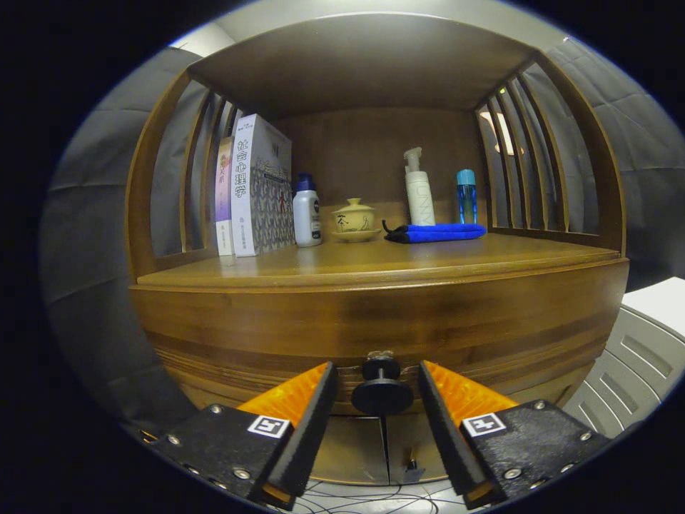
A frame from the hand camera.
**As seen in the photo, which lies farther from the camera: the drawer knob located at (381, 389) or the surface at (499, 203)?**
The surface at (499, 203) sits farther back.

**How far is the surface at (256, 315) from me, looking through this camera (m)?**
I'd estimate 0.155 m.

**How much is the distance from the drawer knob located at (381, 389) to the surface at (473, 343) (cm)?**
Just about 7.9 cm.

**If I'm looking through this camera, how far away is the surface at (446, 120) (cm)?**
41.7 cm, roughly.

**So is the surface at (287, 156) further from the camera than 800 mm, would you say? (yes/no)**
no

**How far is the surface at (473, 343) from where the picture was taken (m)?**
I'd say 0.137 m.

